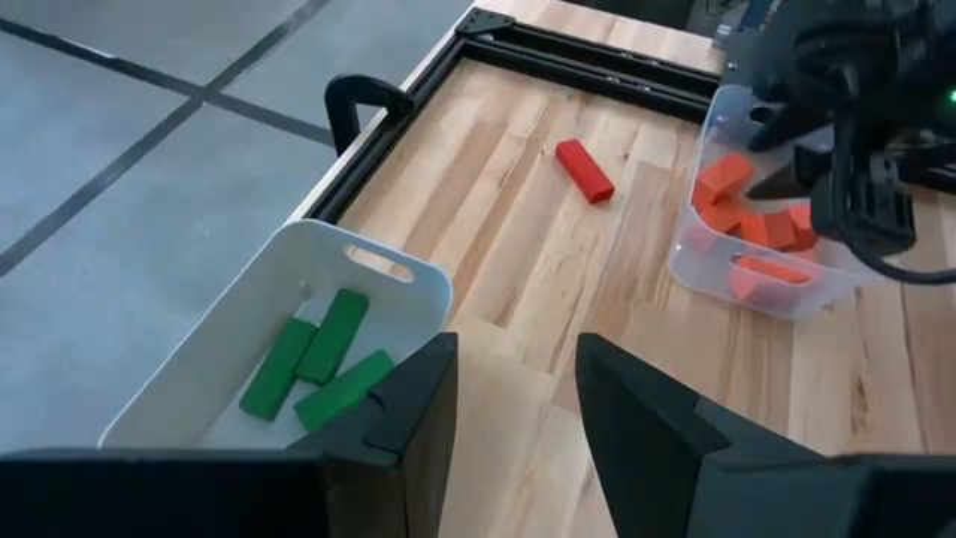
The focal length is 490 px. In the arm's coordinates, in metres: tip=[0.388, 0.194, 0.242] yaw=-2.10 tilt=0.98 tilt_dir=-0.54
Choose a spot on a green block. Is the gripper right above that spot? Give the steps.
Green block: pixel (266, 393)
Spot straight below the gripper: (491, 531)
Gap right in the picture ≈ -0.161 m
Gap up in the picture ≈ 0.083 m
Picture right, in the arm's axes = (cos(yaw), sin(yaw)) = (cos(-2.10), sin(-2.10)) = (-0.505, -0.863)
Picture up, in the arm's axes = (-sin(yaw), cos(yaw)) = (0.863, -0.505)
Move = gap right × picture right + gap up × picture up = -0.161 × (-0.505, -0.863) + 0.083 × (0.863, -0.505) = (0.153, 0.097) m
Goal = tip + move = (0.388, 0.194) + (0.153, 0.097) = (0.541, 0.291) m
Length of the move = √(0.153² + 0.097²) = 0.181 m
Lined up (within 0.02 m)? 0.181 ≥ 0.02, so no
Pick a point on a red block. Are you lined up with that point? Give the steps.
Red block: pixel (595, 186)
Spot straight below the gripper: (491, 531)
Gap right in the picture ≈ 0.102 m
Gap up in the picture ≈ 0.295 m
Picture right, in the arm's axes = (cos(yaw), sin(yaw)) = (cos(-2.10), sin(-2.10)) = (-0.505, -0.863)
Picture up, in the arm's axes = (-sin(yaw), cos(yaw)) = (0.863, -0.505)
Move = gap right × picture right + gap up × picture up = 0.102 × (-0.505, -0.863) + 0.295 × (0.863, -0.505) = (0.203, -0.237) m
Goal = tip + move = (0.388, 0.194) + (0.203, -0.237) = (0.591, -0.043) m
Length of the move = √(0.203² + (-0.237)²) = 0.312 m
Lined up (within 0.02 m)? 0.312 ≥ 0.02, so no
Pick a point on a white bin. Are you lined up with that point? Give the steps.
White bin: pixel (184, 413)
Spot straight below the gripper: (491, 531)
Gap right in the picture ≈ -0.201 m
Gap up in the picture ≈ 0.060 m
Picture right, in the arm's axes = (cos(yaw), sin(yaw)) = (cos(-2.10), sin(-2.10)) = (-0.505, -0.863)
Picture up, in the arm's axes = (-sin(yaw), cos(yaw)) = (0.863, -0.505)
Move = gap right × picture right + gap up × picture up = -0.201 × (-0.505, -0.863) + 0.060 × (0.863, -0.505) = (0.153, 0.143) m
Goal = tip + move = (0.388, 0.194) + (0.153, 0.143) = (0.541, 0.337) m
Length of the move = √(0.153² + 0.143²) = 0.209 m
Lined up (within 0.02 m)? 0.209 ≥ 0.02, so no
